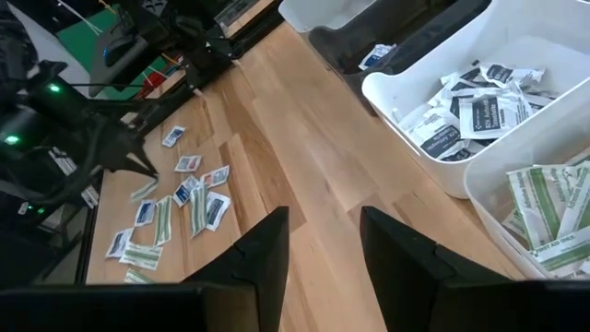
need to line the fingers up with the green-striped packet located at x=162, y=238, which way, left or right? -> left
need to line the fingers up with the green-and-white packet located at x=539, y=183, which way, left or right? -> right
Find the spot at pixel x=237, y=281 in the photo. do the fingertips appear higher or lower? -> Higher
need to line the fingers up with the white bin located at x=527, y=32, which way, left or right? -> right
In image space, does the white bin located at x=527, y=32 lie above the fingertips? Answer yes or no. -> Yes
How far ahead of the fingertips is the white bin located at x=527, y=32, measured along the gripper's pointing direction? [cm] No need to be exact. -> 24
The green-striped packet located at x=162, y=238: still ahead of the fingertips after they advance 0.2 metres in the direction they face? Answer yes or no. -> Yes
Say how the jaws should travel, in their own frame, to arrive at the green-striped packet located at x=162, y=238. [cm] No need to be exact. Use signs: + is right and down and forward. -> (-22, 21, 29)
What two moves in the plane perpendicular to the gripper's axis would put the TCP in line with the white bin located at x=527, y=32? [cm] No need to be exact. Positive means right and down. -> (22, -8)
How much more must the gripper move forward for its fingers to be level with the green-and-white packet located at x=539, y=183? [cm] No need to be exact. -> 10
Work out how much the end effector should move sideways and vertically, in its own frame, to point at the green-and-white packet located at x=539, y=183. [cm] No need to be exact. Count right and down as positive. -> (16, 3)
